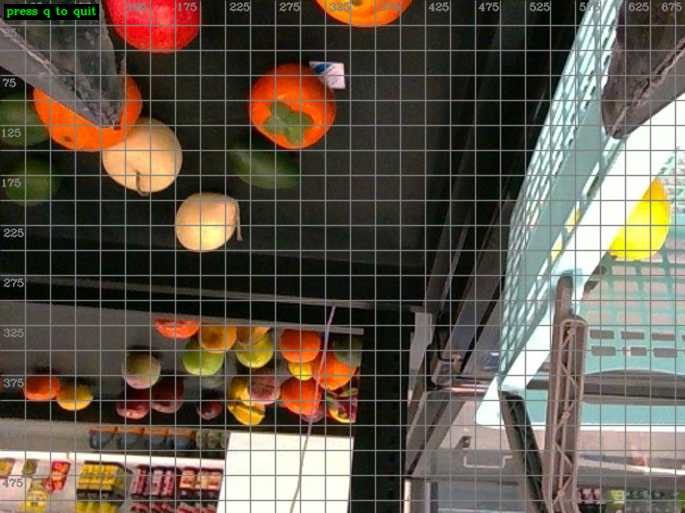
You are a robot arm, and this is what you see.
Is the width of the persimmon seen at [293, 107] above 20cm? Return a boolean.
false
